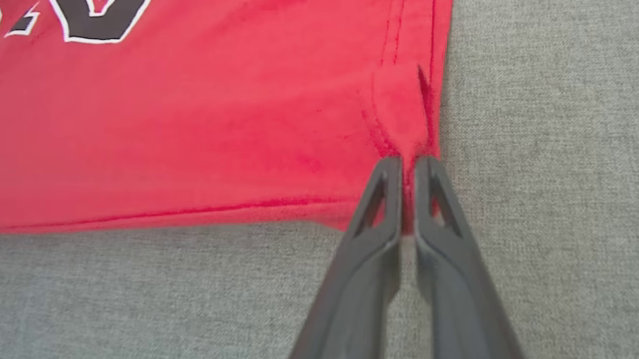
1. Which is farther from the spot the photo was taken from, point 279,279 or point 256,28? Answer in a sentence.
The farther one is point 256,28.
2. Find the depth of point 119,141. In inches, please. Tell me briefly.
Estimated at 7.4 inches.
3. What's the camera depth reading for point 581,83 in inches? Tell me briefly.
Estimated at 5.4 inches.
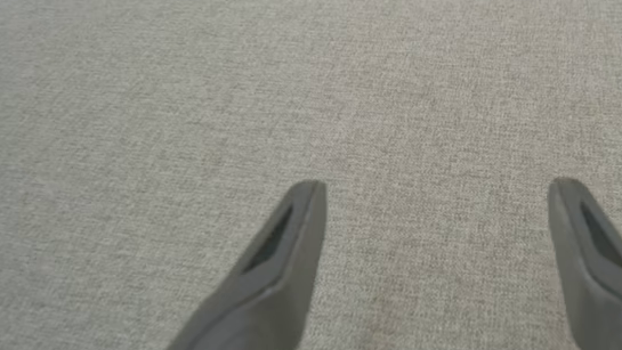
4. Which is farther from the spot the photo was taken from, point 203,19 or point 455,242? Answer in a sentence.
The farther one is point 203,19.
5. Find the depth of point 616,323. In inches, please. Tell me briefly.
Estimated at 2.8 inches.
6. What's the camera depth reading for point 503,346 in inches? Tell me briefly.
Estimated at 5.6 inches.
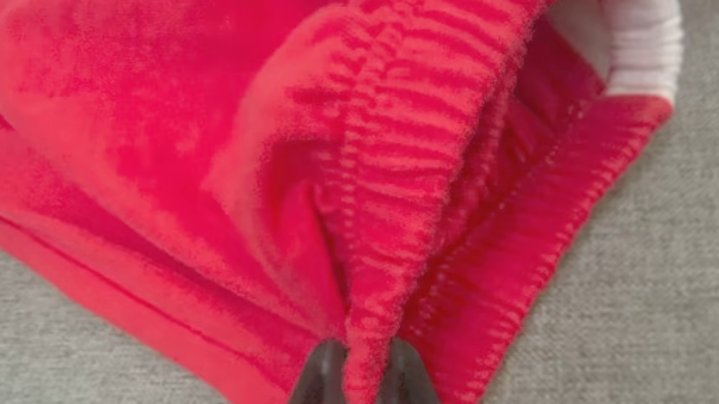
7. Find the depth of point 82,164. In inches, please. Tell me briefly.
Estimated at 4.8 inches.
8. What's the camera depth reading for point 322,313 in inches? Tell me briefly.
Estimated at 3.9 inches.
